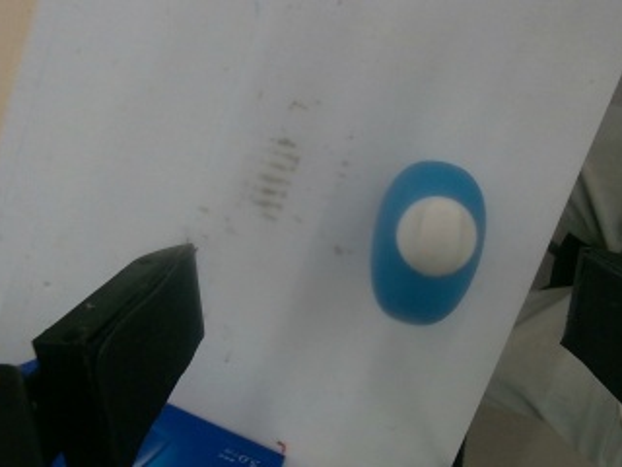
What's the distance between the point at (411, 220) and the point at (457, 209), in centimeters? approximately 1.9 cm
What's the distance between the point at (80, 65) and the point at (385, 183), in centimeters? approximately 29.9 cm
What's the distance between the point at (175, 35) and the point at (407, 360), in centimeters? approximately 35.1 cm
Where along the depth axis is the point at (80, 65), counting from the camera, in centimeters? approximately 40.0 cm
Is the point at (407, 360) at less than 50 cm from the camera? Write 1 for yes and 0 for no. 1
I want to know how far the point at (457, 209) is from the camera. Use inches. approximately 6.5 in
